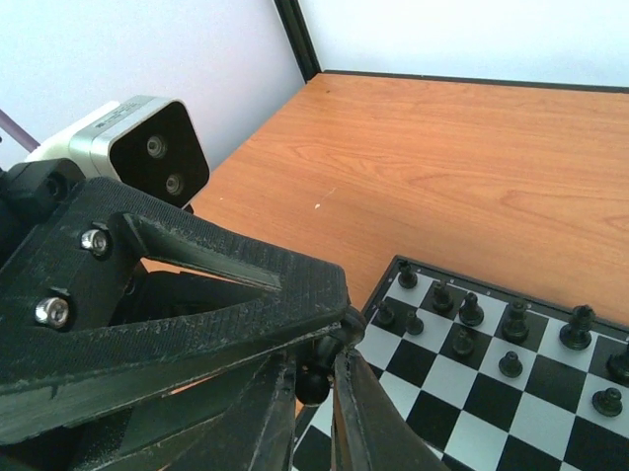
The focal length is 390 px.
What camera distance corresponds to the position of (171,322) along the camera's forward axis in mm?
83

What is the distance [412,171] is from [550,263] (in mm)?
192

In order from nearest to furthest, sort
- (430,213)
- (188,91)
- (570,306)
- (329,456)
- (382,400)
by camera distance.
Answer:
(382,400) < (329,456) < (570,306) < (430,213) < (188,91)

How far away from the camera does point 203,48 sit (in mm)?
609

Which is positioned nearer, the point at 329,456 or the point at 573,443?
the point at 573,443

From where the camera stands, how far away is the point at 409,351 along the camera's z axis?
31.6 cm

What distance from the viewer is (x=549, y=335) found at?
0.289 m

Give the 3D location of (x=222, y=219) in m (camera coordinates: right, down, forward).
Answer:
(-0.126, -0.022, 0.532)

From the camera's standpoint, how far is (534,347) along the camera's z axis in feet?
0.943

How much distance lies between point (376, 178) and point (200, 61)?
35.3 cm

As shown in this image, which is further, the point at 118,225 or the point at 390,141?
the point at 390,141

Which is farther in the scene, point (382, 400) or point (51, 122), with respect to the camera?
point (51, 122)

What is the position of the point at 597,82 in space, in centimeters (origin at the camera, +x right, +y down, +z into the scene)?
(36.2, -19.6, 48.8)

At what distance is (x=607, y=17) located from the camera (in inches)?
17.14

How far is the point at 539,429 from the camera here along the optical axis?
0.254m

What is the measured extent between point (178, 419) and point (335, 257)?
0.333 m

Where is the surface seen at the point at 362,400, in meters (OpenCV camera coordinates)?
(0.008, 0.028, 0.065)

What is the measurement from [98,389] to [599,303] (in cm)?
35.9

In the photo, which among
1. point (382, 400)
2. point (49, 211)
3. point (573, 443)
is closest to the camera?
point (382, 400)

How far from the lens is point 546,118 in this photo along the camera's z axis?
460mm

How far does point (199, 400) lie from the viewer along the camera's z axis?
0.331 feet

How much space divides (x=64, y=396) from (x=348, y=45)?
2.388 feet

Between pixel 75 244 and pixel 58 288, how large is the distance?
13mm
